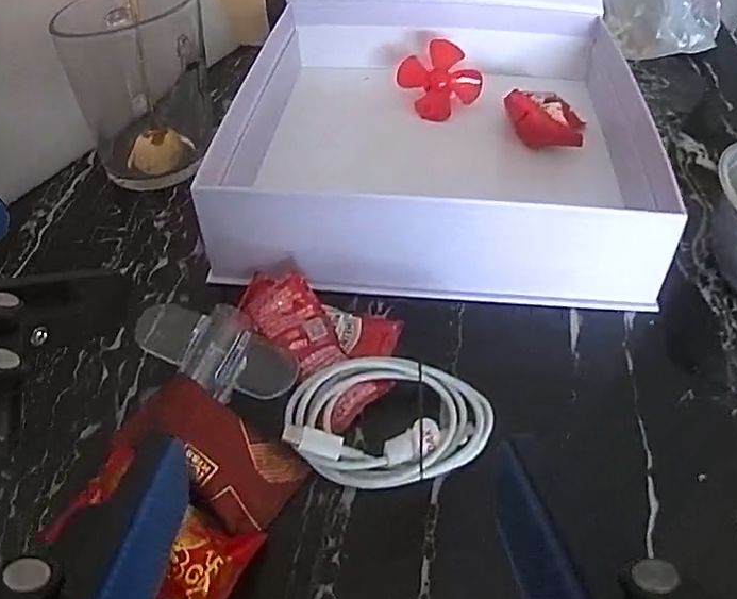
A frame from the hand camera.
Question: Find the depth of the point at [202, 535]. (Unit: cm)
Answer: It's about 20.6 centimeters away.

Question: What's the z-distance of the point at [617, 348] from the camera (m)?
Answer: Maybe 0.287 meters.

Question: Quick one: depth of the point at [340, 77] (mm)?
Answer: Somewhere near 452 millimeters.

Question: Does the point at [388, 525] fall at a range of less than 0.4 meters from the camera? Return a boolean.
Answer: True

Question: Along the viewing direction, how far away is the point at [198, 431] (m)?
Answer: That's 0.241 meters.

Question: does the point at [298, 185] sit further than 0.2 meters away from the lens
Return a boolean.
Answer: True

